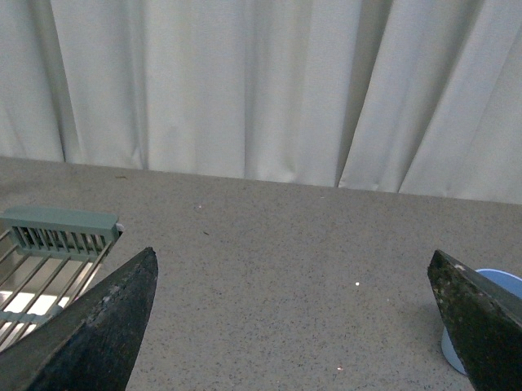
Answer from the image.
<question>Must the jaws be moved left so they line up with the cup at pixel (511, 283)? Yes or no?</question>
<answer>No.</answer>
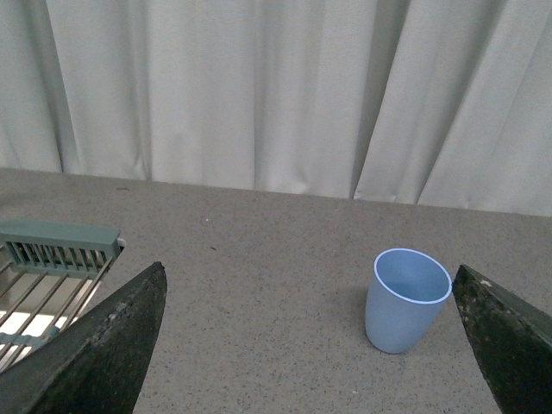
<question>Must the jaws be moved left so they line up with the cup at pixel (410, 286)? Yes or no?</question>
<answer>No.</answer>
